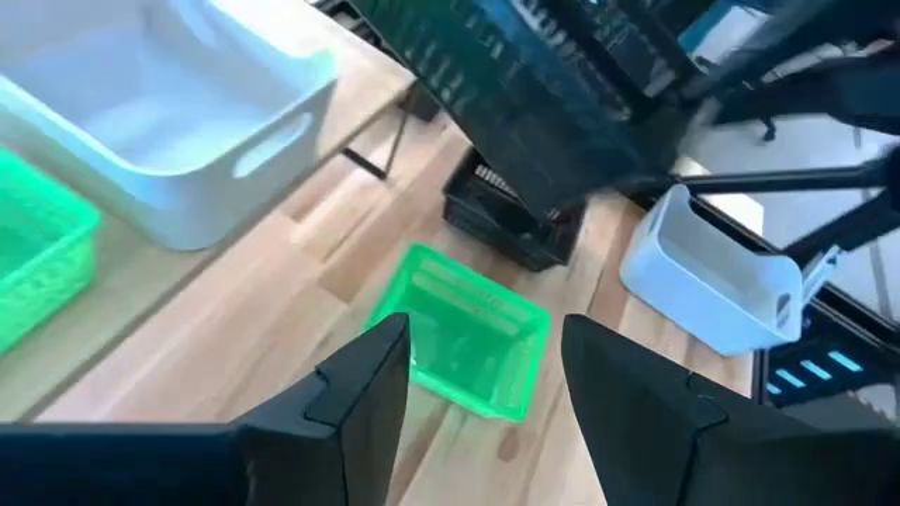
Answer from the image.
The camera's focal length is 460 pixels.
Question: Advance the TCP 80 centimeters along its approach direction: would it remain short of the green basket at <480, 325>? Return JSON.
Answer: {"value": false}

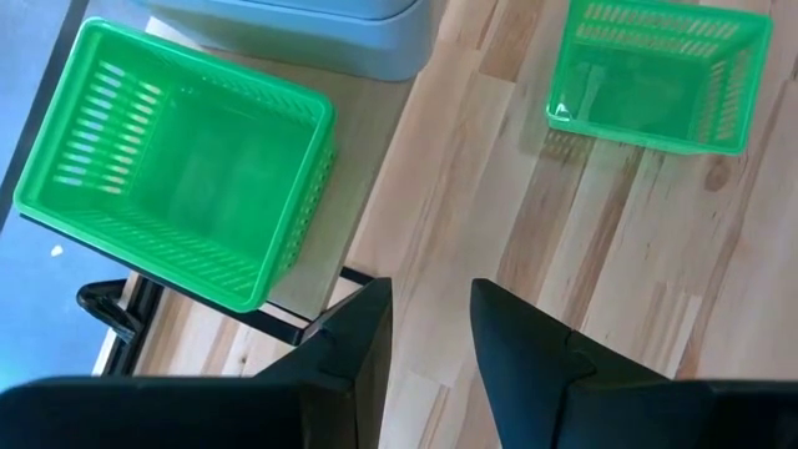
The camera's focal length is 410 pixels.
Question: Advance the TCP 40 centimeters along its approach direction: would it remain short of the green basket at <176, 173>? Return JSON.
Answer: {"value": false}

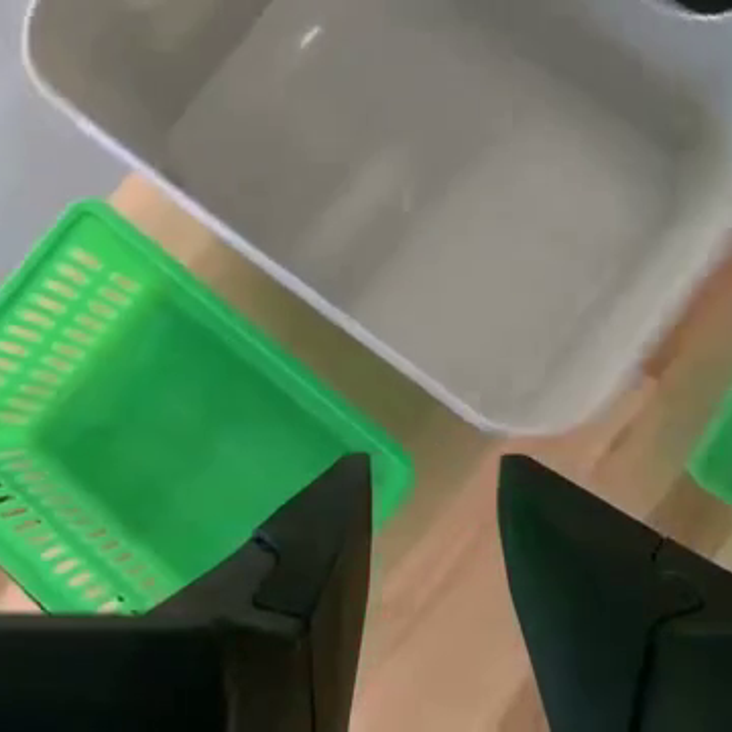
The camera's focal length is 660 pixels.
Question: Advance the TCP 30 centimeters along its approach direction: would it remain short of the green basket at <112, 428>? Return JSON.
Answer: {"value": false}

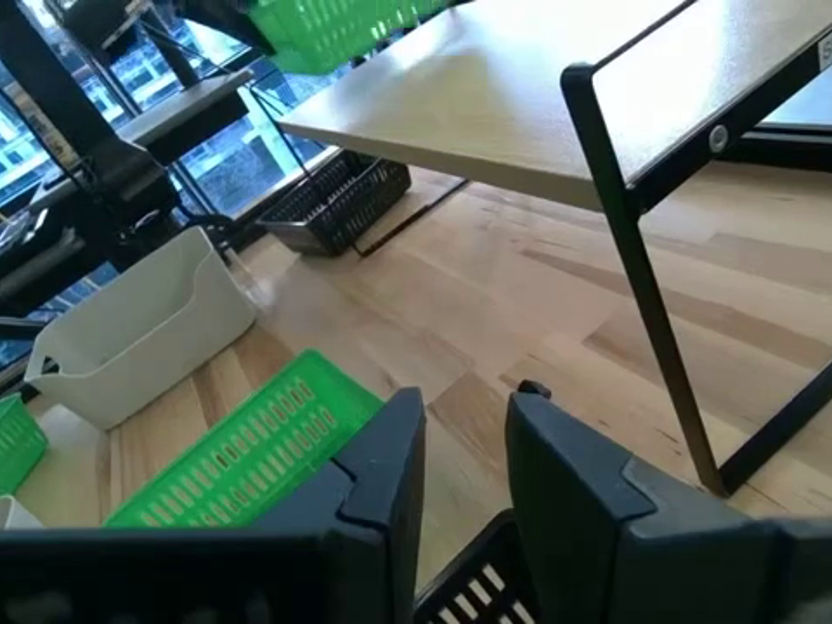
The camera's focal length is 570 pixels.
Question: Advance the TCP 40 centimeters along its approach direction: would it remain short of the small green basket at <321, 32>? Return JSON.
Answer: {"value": false}

